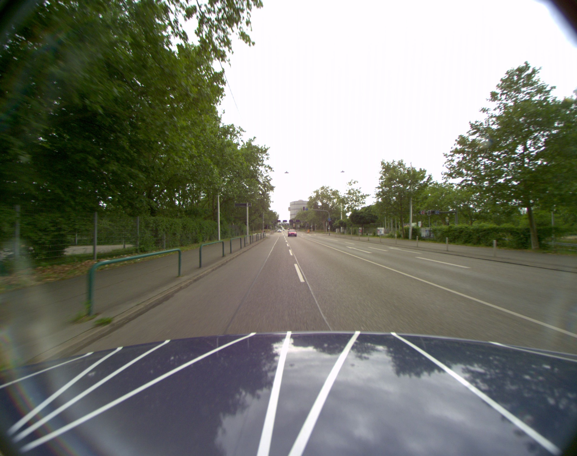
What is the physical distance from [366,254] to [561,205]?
10363 millimetres

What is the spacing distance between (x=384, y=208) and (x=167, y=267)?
87.5 feet

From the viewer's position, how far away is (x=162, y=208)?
1778 centimetres

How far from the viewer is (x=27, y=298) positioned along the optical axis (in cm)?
465

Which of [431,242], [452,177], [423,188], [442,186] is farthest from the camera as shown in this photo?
[442,186]

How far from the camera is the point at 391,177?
73.4 ft

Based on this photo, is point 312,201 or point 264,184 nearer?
point 264,184

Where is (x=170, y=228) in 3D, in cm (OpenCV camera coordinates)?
(-814, -14, 1382)

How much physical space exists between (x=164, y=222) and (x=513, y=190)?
66.7ft

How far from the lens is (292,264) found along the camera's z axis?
9.45 m

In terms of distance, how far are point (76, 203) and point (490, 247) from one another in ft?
80.6

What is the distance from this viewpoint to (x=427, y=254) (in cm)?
1338

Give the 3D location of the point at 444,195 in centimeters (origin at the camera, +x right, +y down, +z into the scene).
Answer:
(3802, -845, 4966)

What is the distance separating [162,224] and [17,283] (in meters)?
7.40

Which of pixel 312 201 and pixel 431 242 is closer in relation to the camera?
pixel 431 242

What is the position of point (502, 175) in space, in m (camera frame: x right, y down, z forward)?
(11.70, -3.02, 11.12)

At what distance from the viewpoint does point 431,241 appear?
2126 centimetres

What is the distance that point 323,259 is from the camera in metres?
10.8

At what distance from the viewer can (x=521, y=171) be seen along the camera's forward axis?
11.2 meters

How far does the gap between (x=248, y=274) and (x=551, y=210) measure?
59.0ft

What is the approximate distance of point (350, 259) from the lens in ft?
34.8

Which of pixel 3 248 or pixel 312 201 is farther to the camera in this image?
pixel 312 201

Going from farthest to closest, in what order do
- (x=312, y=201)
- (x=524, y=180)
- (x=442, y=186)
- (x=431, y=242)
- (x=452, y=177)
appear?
(x=312, y=201) > (x=442, y=186) > (x=431, y=242) > (x=452, y=177) > (x=524, y=180)
